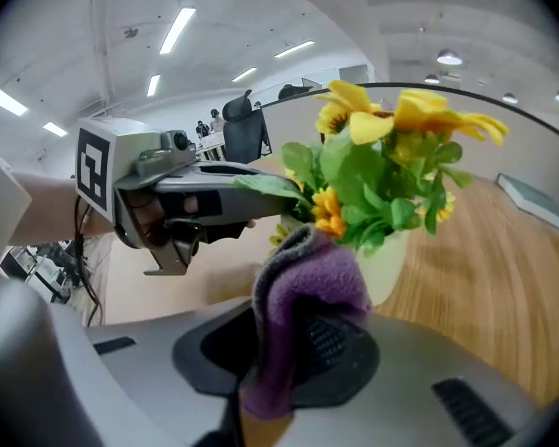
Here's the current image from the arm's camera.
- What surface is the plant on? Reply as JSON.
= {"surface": "wooden table"}
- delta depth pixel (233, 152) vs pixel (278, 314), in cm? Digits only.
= 96.5
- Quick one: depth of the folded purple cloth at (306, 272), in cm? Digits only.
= 8.2
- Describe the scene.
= A gripper holds a cloth near a potted plant with yellow flowers on a table. Another hand-held gripper with a black-and-white marker reaches in from the left. Behind them is a bright room with ceiling lights and an office chair.
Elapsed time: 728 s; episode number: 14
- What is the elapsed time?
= The elapsed time is 728 s.
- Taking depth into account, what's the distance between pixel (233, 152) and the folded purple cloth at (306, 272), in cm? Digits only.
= 117.9
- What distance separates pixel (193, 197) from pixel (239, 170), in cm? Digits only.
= 5.9
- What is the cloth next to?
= The cloth is next to the flower pot.
